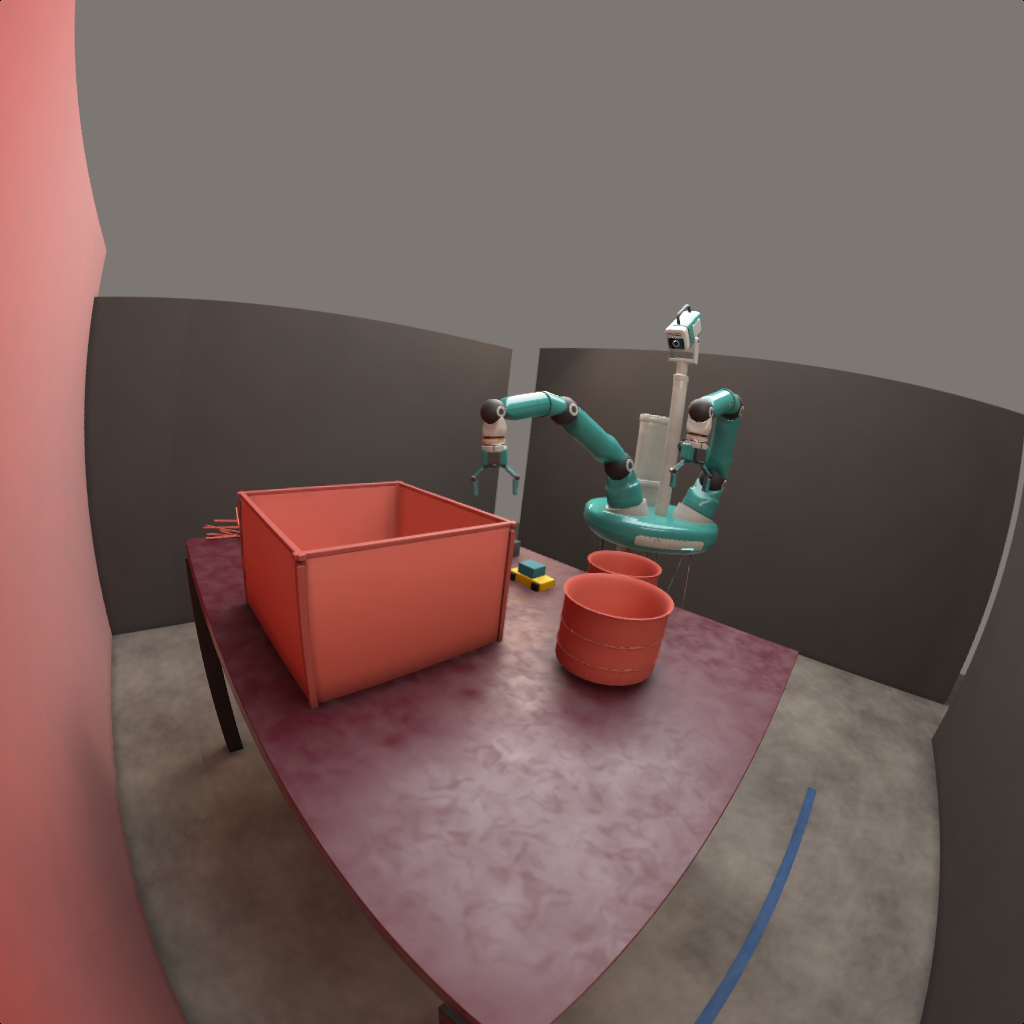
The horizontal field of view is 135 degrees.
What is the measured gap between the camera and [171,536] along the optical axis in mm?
1654

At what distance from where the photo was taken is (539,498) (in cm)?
354.5

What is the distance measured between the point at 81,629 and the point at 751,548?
3.279 m

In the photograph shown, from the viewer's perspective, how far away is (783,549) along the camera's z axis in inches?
88.24

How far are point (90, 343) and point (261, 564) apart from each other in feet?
5.697

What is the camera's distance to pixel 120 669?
127.3 cm

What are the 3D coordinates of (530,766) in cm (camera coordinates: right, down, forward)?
(2.2, 30.8, 46.6)

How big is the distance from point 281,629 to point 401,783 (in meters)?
0.290

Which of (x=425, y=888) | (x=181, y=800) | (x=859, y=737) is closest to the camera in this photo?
(x=425, y=888)

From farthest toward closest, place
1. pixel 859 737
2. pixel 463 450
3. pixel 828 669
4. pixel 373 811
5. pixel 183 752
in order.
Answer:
1. pixel 463 450
2. pixel 828 669
3. pixel 859 737
4. pixel 183 752
5. pixel 373 811

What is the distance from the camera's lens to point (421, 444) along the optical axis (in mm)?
2630

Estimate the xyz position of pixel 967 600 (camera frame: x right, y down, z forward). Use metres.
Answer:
(2.501, 0.486, 1.415)

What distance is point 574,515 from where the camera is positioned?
3316mm

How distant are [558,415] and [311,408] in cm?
141.8

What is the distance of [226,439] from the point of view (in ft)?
5.814

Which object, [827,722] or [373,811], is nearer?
[373,811]

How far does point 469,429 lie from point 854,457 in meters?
2.415

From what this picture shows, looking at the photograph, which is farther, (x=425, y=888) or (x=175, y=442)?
(x=175, y=442)

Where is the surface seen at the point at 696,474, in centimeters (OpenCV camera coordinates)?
(117.7, -23.9, 260.7)

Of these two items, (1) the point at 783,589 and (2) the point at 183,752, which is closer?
(2) the point at 183,752

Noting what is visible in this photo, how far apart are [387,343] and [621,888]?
8.240ft

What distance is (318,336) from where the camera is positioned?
197.8 centimetres

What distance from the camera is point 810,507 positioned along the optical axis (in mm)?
2108
